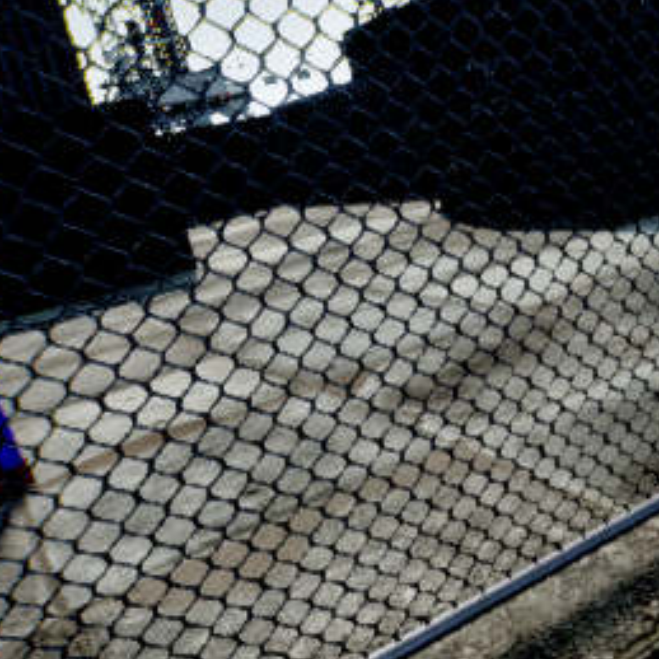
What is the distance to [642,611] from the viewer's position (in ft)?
8.02

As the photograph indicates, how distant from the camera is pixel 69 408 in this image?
726cm

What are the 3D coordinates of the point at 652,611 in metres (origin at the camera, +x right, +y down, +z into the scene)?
(1.05, 0.92, 2.43)

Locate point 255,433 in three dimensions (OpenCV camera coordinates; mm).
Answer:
(-432, 696, 5324)

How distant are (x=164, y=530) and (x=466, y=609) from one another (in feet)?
7.01

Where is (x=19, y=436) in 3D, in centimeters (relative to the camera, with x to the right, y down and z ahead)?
(-232, 88, 676)

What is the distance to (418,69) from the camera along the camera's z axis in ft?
45.5

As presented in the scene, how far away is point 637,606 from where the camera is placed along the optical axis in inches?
97.5

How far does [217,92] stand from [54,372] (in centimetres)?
5624

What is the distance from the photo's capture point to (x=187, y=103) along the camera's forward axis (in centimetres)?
6227

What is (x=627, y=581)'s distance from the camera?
2.63 m

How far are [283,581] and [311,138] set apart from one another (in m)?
23.2

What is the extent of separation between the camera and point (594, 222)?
10.4 metres

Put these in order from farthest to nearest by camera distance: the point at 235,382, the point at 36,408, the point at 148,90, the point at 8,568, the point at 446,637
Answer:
the point at 148,90 > the point at 36,408 > the point at 235,382 > the point at 8,568 > the point at 446,637

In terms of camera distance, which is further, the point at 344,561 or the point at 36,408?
the point at 36,408

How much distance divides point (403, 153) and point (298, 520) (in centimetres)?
1789

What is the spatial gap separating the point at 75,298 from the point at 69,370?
659 centimetres

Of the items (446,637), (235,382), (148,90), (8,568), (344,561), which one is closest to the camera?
(446,637)

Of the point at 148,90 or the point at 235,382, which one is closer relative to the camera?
the point at 235,382

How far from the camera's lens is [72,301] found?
14.9 metres

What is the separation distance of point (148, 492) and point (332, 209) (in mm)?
17977

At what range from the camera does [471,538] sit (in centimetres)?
323
